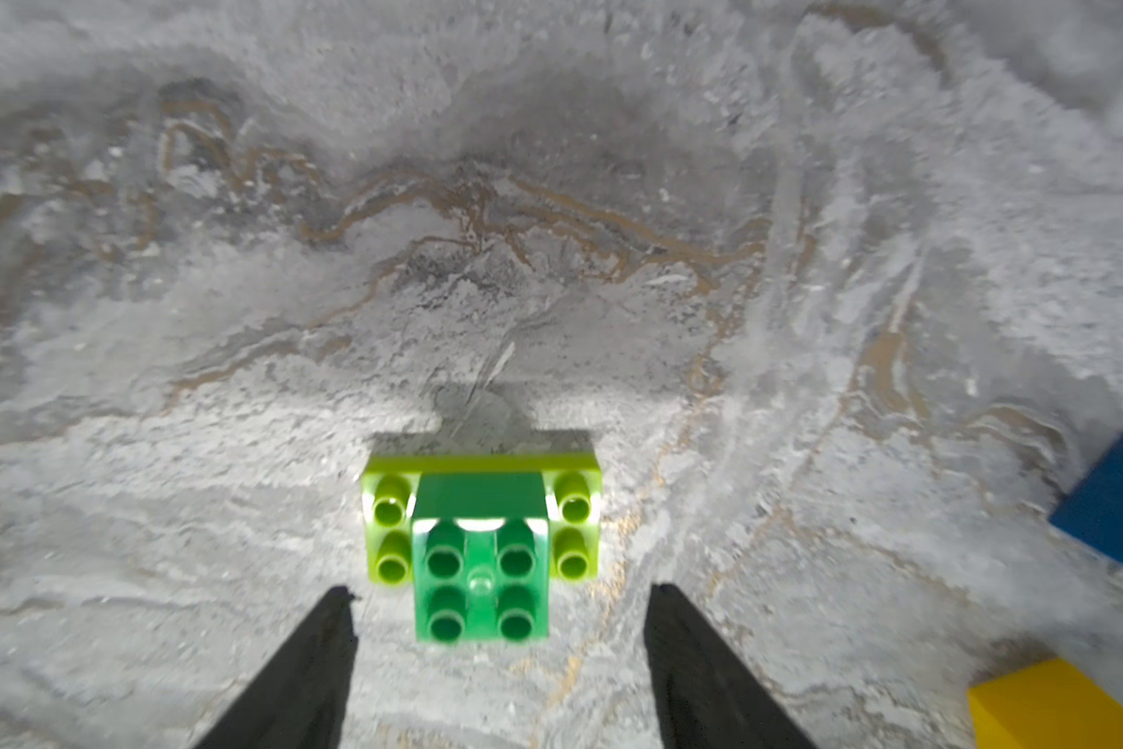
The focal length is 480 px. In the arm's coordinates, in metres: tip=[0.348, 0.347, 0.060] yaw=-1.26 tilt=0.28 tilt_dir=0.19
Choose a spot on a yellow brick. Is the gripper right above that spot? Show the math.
Yellow brick: pixel (1052, 731)
Going straight down, the gripper lands at: (508, 574)
Error right in the image ≈ 0.162 m
Error up in the image ≈ -0.065 m
Image right, in the arm's axes = (cos(yaw), sin(yaw)) = (cos(-1.26), sin(-1.26)) = (0.306, -0.952)
Image up, in the arm's axes = (-sin(yaw), cos(yaw)) = (0.952, 0.306)
Move = error right × image right + error up × image up = 0.162 × (0.306, -0.952) + (-0.065) × (0.952, 0.306) = (-0.012, -0.174) m
Goal = tip + move = (0.348, 0.347) + (-0.012, -0.174) = (0.336, 0.173) m
Length of the move = √((-0.012)² + (-0.174)²) = 0.174 m
Lined up (within 0.02 m)? 0.174 ≥ 0.02, so no
